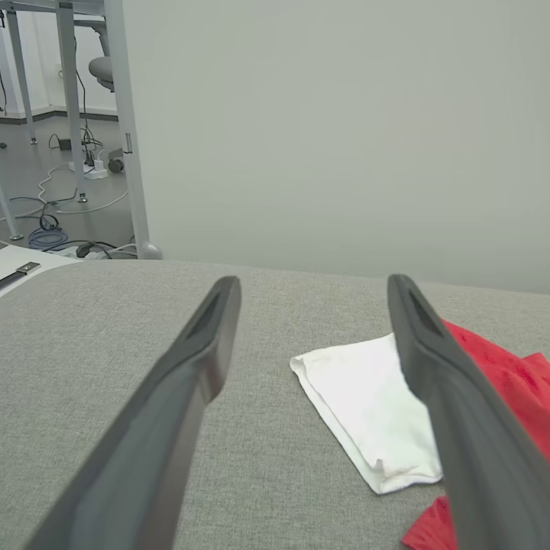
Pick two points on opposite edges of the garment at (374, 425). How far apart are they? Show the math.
Physical size ≈ 12.2 cm
Opposite edges: (339, 346), (403, 487)
Apparent size = sqrt((403 - 339)^2 + (487 - 346)^2) = 155 px
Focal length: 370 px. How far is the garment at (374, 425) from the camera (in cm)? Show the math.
Depth = focal length * physical size / apparent size = 370 * 12.2 / 155 = 29.1 cm
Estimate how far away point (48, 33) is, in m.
2.397
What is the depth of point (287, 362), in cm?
31.8
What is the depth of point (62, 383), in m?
0.288
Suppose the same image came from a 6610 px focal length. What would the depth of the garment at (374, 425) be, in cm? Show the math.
Depth = focal length * physical size / apparent size = 6610 * 12.2 / 155 = 520.3 cm
